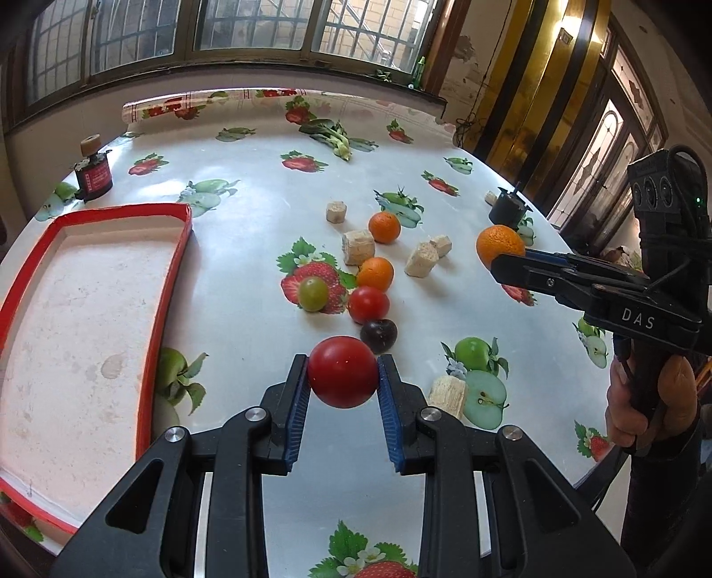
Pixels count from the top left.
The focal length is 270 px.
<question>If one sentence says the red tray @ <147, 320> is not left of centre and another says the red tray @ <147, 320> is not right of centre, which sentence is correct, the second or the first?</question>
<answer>the second</answer>
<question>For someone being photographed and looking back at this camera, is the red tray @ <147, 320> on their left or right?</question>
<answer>right</answer>
